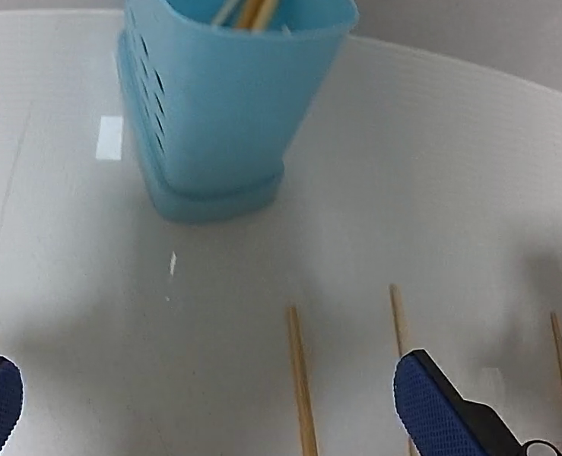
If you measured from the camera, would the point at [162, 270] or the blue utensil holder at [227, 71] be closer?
The blue utensil holder at [227, 71].

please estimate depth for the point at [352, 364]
0.245 m.

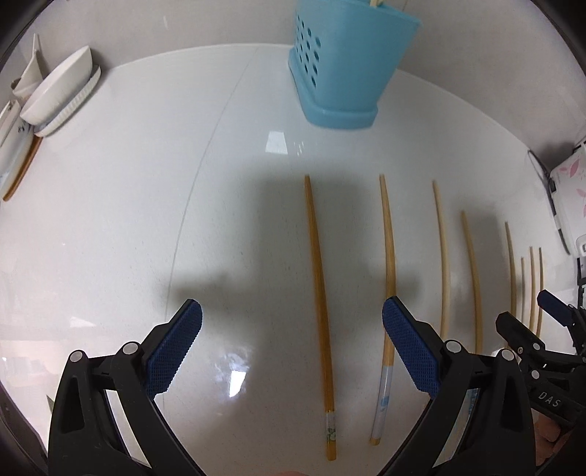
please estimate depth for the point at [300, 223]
0.171 m.

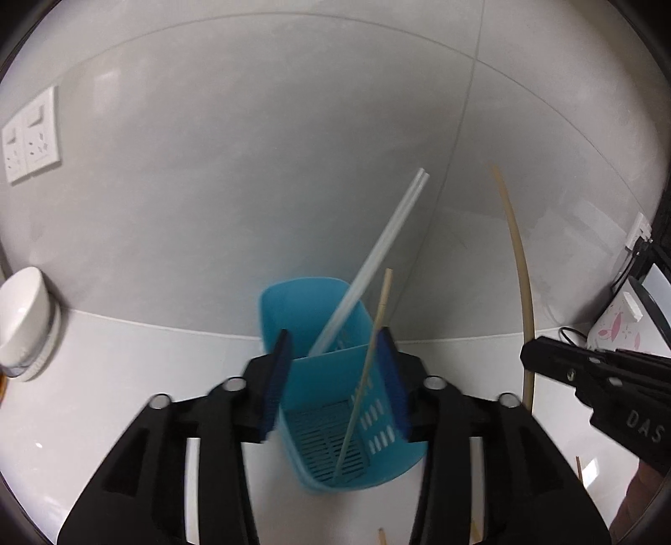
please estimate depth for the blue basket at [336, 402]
0.230 m.

